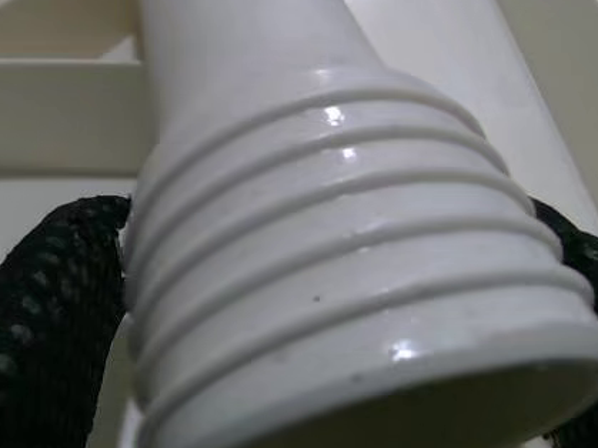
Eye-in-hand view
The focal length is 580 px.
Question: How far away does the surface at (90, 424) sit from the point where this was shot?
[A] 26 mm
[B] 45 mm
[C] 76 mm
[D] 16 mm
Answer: C

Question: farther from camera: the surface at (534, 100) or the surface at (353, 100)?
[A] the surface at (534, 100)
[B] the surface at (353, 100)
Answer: A

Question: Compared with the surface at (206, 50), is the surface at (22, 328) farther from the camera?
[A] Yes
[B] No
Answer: B

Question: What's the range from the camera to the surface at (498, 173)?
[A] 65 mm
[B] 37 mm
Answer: A

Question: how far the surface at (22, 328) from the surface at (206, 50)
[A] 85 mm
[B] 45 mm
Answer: B

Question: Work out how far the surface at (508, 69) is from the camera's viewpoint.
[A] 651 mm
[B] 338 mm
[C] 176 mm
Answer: C

